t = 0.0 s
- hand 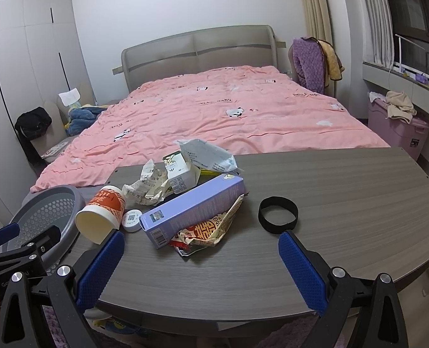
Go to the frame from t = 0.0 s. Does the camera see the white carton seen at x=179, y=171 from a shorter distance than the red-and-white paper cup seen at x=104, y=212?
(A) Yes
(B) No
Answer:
B
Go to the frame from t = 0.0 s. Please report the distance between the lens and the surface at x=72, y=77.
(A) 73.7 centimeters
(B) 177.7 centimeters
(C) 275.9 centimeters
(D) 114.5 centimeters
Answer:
B
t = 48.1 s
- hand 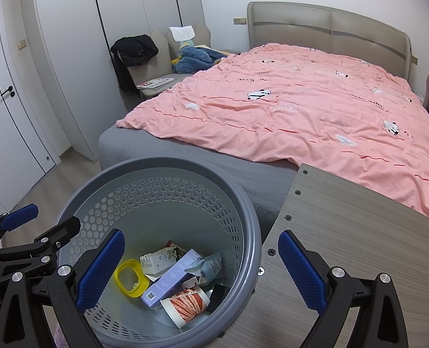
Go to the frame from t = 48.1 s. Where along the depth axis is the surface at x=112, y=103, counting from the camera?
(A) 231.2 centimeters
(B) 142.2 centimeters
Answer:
B
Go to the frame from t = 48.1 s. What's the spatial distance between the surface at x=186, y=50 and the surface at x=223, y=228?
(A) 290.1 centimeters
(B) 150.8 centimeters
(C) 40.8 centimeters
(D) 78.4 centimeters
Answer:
B
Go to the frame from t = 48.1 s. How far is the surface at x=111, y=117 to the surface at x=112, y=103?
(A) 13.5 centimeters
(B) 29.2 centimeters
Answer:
A
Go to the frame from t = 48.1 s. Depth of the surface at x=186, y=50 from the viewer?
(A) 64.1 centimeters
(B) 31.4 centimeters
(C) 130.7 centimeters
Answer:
C
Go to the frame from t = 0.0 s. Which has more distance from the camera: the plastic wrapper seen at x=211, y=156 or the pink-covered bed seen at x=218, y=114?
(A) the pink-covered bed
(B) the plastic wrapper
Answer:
A
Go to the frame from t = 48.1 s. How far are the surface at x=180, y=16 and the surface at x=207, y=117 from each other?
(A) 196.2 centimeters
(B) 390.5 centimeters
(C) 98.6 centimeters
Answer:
A
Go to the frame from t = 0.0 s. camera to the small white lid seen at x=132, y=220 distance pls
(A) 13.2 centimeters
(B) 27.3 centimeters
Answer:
B
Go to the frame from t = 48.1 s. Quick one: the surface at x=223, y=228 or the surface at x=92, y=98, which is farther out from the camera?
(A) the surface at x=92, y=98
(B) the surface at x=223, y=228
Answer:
A
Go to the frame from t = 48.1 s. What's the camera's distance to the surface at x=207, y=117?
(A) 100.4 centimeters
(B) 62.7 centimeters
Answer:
B
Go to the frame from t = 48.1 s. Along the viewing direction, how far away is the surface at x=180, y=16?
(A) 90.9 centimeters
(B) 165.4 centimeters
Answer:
B
